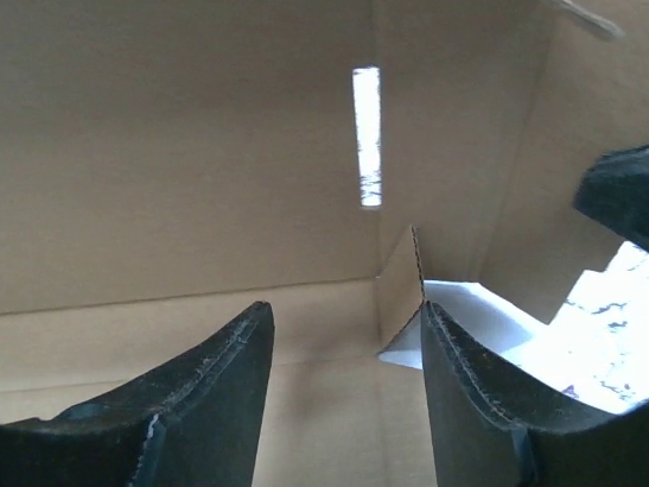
Question: Give me the depth of the surface at x=603, y=214.
Answer: 0.105 metres from the camera.

Question: In the actual world, the surface at x=362, y=101 is how far from the surface at x=71, y=100?
Answer: Looks like 0.063 metres.

Question: depth of the surface at x=275, y=159
Answer: Depth: 0.132 metres.

Question: Does the surface at x=438, y=284 lie farther from the camera than the surface at x=280, y=143?
Answer: yes

